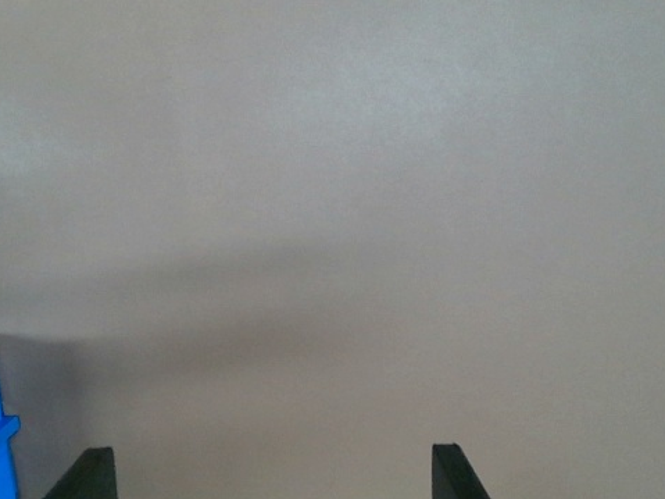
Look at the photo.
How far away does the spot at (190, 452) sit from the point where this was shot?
0.688 m.
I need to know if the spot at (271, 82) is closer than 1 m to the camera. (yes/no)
Yes.
